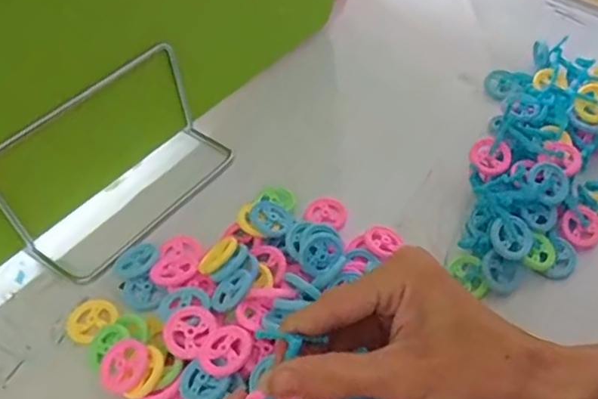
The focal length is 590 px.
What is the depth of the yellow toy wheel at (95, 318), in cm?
36.3
